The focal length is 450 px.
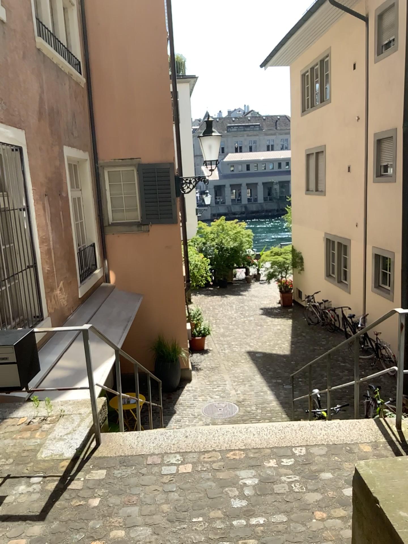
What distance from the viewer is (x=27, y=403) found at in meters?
3.98

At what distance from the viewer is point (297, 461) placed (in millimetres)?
2961

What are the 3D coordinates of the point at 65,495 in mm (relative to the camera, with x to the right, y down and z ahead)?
(-834, 1349, 2727)

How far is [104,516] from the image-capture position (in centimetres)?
257

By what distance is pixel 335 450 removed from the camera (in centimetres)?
306

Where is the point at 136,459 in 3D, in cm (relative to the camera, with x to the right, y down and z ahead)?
(-46, 127, 306)

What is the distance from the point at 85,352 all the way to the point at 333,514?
1858 millimetres

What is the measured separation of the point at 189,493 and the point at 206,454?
0.39 m

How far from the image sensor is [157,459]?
3049 mm

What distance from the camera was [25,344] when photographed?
296 cm

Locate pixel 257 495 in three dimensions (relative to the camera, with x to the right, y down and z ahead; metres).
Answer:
(0.31, 1.32, 2.66)

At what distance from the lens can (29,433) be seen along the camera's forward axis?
3469 mm

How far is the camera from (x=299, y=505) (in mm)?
2543

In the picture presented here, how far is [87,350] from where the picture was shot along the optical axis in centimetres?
320
